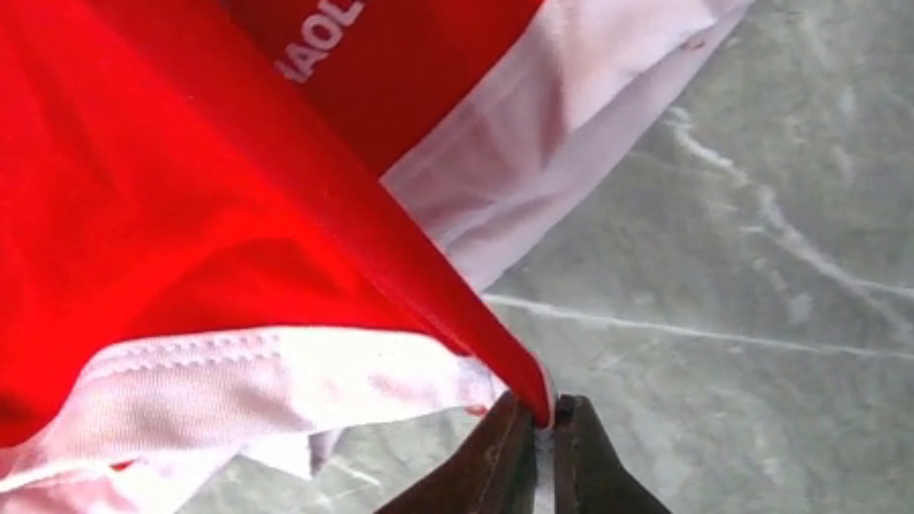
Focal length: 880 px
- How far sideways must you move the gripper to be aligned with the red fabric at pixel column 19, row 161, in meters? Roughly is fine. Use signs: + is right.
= -0.09
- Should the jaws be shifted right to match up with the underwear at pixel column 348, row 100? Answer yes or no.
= No.
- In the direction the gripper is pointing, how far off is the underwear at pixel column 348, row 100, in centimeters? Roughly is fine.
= 4
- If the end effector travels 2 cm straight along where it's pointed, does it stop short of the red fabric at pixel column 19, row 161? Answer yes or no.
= Yes.
